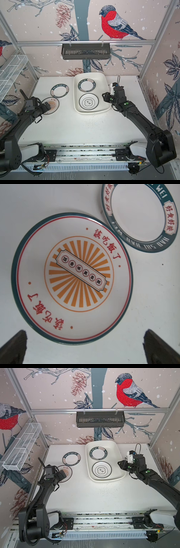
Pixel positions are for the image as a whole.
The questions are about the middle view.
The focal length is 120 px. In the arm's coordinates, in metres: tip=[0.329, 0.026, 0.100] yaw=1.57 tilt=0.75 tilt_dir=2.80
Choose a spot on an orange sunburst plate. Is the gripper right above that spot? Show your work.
Orange sunburst plate: pixel (71, 276)
Going straight down, the gripper lands at: (66, 319)
Offset right in the image ~ 0.007 m
Offset up in the image ~ 0.056 m
Image right, in the arm's axes = (cos(yaw), sin(yaw)) = (cos(1.57), sin(1.57)) = (0.001, 1.000)
Image up, in the arm's axes = (-sin(yaw), cos(yaw)) = (-1.000, 0.001)
Move = offset right * image right + offset up * image up = 0.007 * (0.001, 1.000) + 0.056 * (-1.000, 0.001) = (-0.056, 0.007) m
Target = tip + move = (0.329, 0.026) + (-0.056, 0.007) = (0.273, 0.033) m
Length of the move = sqrt((-0.056)**2 + 0.007**2) = 0.056 m
Lined up (within 0.02 m)? 0.056 >= 0.02, so no
